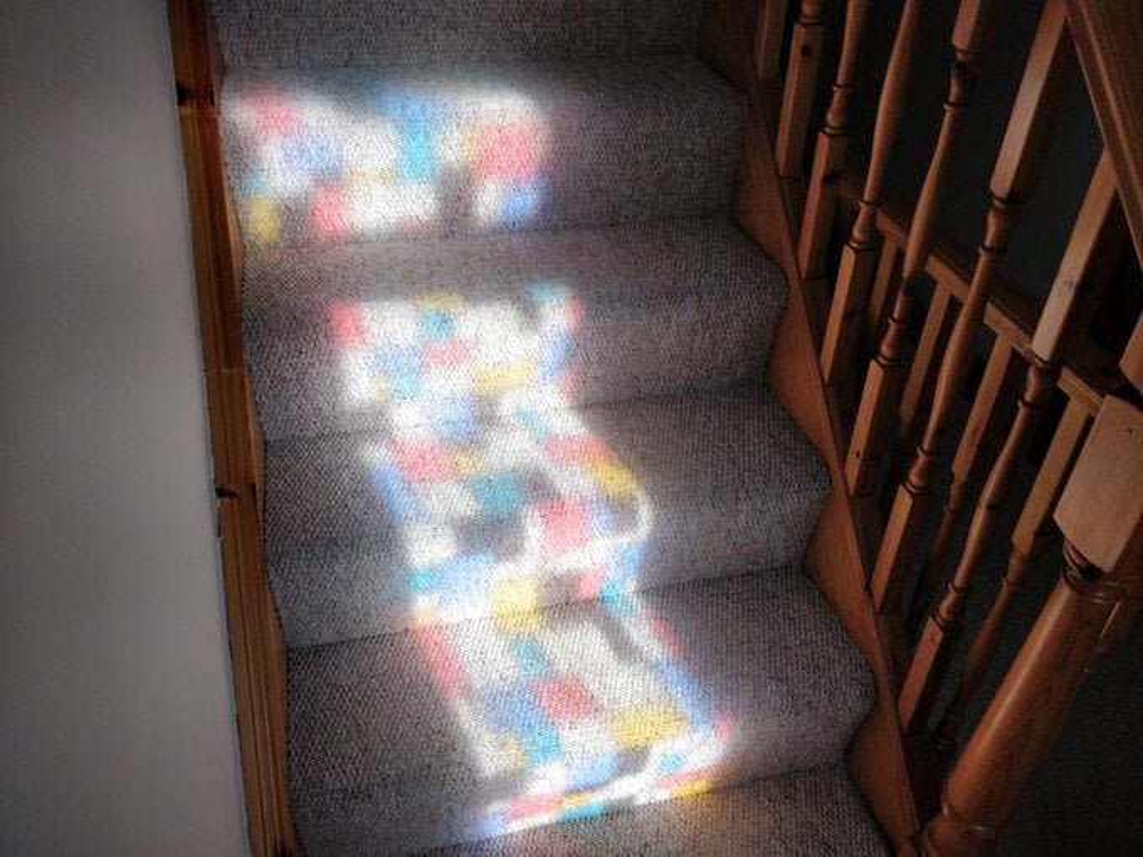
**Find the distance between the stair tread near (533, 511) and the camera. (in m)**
2.2 metres.

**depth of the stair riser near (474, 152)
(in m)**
2.4 metres.

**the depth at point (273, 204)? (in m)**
2.3 metres.

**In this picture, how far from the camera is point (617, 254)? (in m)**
2.4 metres.

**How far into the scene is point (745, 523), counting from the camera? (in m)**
2.3 metres.

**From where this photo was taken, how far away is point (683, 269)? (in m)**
2.4 metres.

